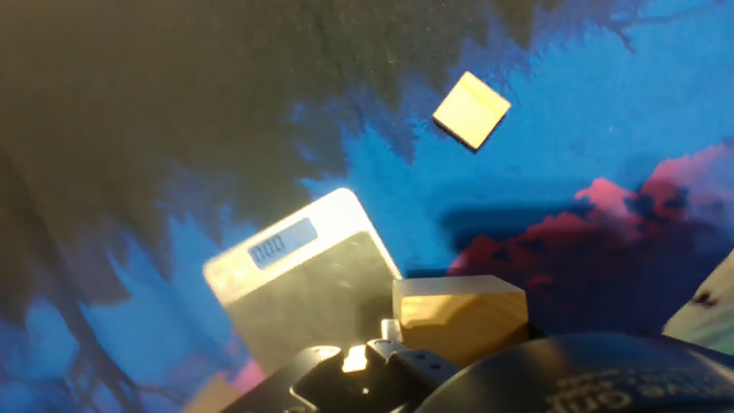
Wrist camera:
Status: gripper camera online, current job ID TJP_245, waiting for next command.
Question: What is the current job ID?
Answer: TJP_245

Question: What depth does the camera see the tiny tan block at (471, 110) at?
Answer: 27.7 centimetres.

Question: how far apart the scale at (309, 293) and the tiny tan block at (471, 110)
Answer: 14.2 centimetres.

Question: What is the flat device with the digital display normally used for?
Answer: weighing things

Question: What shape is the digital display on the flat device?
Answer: rectangle

Question: Could you estimate how far the scale at (309, 293) is from the camera?
Answer: 31.1 centimetres.

Question: What's the distance to the spot at pixel (43, 79) from the camera position?
Answer: 31.7 centimetres.

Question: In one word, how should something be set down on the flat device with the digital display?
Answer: gently

